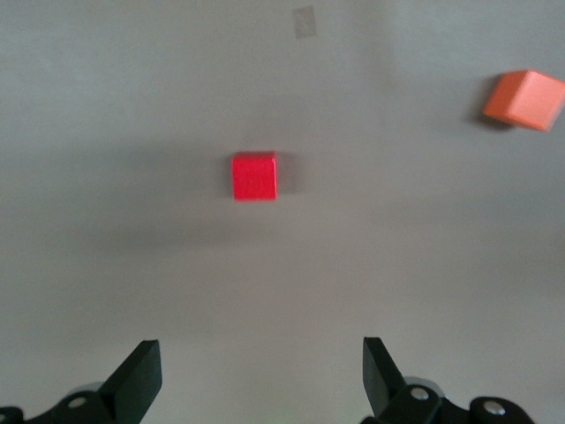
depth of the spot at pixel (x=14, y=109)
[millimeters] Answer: Approx. 401 millimeters.
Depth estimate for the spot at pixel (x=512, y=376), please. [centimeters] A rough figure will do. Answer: Approx. 54 centimeters.
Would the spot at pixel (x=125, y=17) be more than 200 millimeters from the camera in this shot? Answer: Yep.
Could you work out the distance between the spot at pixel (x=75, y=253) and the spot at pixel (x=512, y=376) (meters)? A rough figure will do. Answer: Approx. 0.68 meters.
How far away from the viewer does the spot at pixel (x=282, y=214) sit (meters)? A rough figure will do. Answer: Approx. 0.45 meters.
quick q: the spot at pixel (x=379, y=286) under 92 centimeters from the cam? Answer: Yep.
